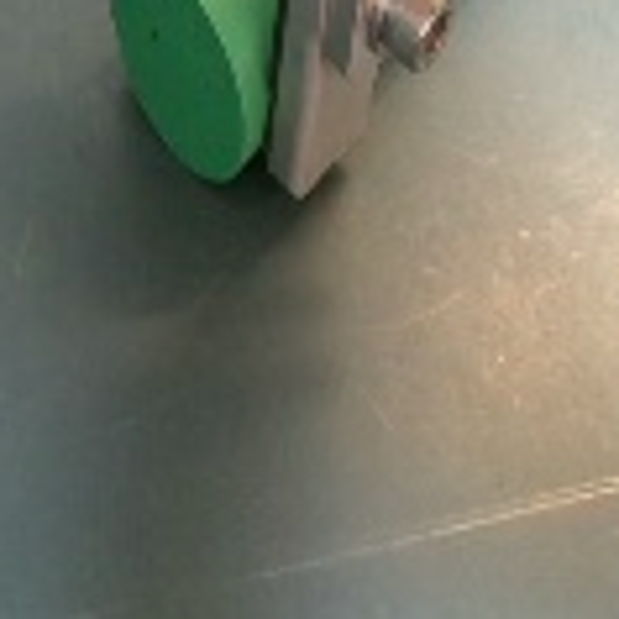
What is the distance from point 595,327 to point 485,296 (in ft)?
0.058

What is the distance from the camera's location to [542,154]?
15.9 cm

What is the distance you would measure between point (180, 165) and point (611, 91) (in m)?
0.085

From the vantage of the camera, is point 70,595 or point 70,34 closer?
point 70,595

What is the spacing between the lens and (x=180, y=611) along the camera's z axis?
4.48 inches

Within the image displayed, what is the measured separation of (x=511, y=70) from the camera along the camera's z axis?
168mm

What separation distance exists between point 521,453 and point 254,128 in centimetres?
5.7

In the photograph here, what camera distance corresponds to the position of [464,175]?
0.154 m

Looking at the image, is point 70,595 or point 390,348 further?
point 390,348

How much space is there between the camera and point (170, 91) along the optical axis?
0.471ft

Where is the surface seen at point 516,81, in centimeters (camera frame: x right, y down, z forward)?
(4.0, -3.4, 16.7)

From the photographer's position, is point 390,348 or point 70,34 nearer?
point 390,348

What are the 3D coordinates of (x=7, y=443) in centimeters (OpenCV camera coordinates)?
(-4.5, 1.5, 12.0)

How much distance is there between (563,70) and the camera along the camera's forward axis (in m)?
0.169

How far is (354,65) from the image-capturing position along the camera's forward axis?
12.6 centimetres

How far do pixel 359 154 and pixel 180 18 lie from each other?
0.040 meters

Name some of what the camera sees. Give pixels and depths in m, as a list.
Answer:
- green cylinder peg (196,60): 0.135 m

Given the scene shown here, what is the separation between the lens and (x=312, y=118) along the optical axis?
133mm
